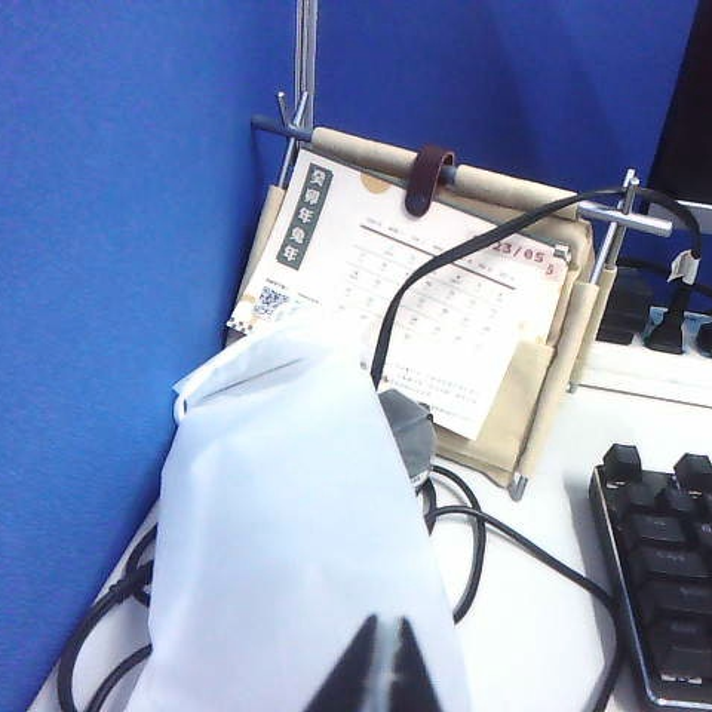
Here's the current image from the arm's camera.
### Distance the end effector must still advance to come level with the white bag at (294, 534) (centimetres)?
11.2 cm

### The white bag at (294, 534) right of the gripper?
no

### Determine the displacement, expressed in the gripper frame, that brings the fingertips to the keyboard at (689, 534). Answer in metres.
0.115 m to the right, 0.141 m down, 0.167 m forward

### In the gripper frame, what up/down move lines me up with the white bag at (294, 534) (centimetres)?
9.0 cm down

